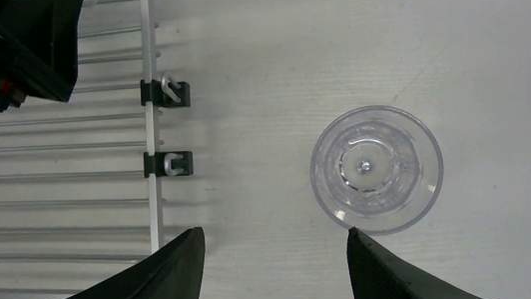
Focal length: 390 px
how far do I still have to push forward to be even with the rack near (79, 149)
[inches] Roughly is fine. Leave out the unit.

7

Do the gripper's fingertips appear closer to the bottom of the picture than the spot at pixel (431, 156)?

yes

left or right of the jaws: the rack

left

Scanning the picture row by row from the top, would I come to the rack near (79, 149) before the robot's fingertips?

yes

